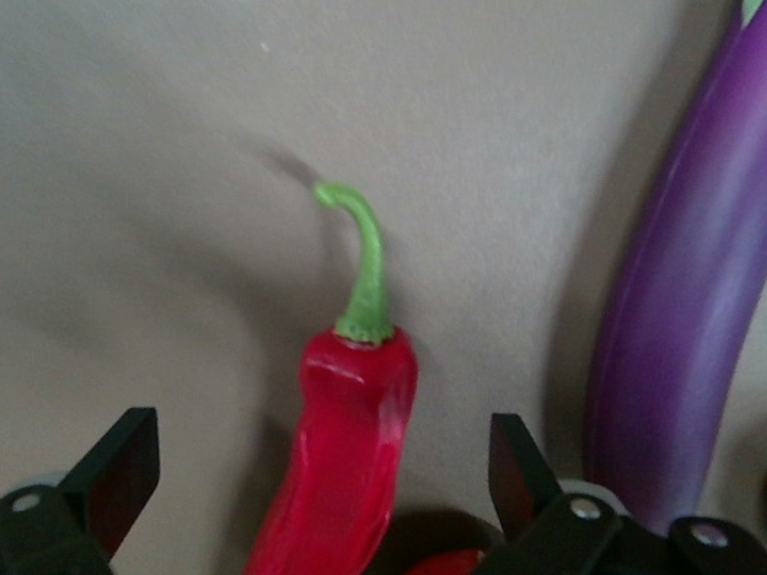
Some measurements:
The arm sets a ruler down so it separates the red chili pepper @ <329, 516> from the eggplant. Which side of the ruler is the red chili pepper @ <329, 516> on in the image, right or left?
Left

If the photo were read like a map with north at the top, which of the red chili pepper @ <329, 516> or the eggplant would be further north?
The eggplant

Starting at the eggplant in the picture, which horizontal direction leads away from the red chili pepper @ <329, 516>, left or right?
Right

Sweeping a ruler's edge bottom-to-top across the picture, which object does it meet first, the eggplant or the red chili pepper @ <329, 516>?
The red chili pepper

